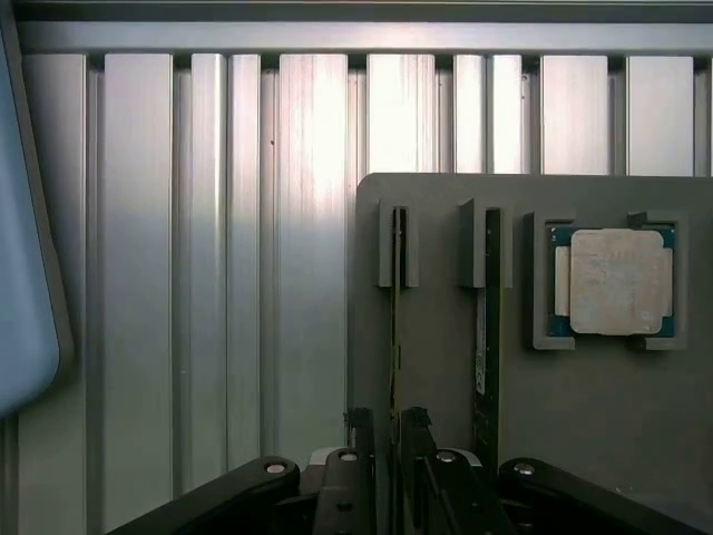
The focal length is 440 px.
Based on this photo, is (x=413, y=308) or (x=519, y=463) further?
(x=413, y=308)

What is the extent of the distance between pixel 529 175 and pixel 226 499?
17.3 centimetres

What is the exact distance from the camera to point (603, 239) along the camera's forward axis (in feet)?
0.583

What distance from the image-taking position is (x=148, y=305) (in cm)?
19.7

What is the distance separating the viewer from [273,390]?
199 mm

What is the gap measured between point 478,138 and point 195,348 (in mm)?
160

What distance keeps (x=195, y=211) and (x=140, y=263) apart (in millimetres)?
34

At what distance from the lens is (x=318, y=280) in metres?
0.198

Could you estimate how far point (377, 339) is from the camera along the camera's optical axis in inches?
7.61

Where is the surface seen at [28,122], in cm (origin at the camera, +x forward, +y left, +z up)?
(18.0, 13.6, 6.3)

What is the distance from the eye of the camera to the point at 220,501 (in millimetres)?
84

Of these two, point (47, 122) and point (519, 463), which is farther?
point (47, 122)

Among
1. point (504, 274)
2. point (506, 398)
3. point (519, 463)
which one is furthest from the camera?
point (506, 398)

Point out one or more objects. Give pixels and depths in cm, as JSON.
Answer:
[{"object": "taller dark card", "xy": [490, 323], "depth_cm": 17.1}, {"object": "square silver processor chip", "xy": [613, 282], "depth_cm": 17.8}, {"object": "flat grey plastic holder block", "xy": [446, 380], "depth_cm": 19.1}]

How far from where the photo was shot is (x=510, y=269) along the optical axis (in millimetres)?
168

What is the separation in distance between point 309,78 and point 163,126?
0.070 metres

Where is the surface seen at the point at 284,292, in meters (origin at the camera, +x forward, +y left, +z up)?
(0.198, 0.032, -0.009)

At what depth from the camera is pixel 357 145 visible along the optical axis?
7.91 inches
